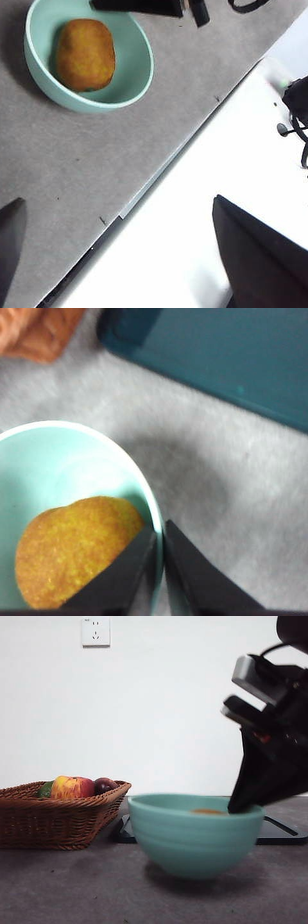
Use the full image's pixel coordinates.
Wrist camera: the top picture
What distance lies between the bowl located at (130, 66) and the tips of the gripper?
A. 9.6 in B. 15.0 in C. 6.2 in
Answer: A
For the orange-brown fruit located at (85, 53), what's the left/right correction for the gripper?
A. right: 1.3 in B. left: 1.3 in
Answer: B
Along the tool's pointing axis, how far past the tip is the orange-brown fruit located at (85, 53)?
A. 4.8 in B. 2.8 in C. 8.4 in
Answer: C
